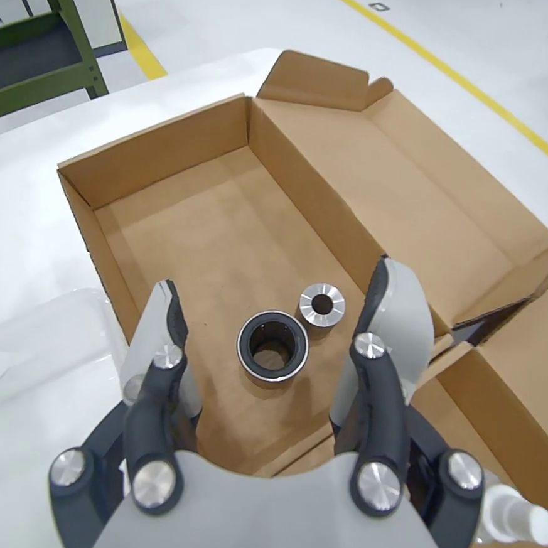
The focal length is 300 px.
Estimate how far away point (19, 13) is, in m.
1.279
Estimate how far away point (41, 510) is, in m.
0.225
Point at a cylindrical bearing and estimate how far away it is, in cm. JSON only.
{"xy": [272, 342], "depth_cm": 25.2}
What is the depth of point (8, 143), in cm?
38.1
